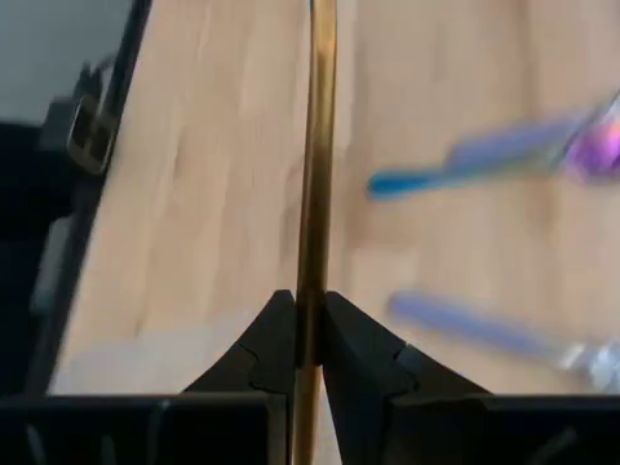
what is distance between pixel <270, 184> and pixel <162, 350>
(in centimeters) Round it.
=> 14 cm
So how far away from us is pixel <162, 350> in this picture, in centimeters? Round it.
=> 27 cm
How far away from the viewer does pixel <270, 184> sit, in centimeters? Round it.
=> 31 cm
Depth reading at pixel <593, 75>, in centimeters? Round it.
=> 33 cm
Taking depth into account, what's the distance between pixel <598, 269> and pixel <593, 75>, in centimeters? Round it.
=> 15 cm
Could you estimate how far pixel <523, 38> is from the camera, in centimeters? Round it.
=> 35 cm
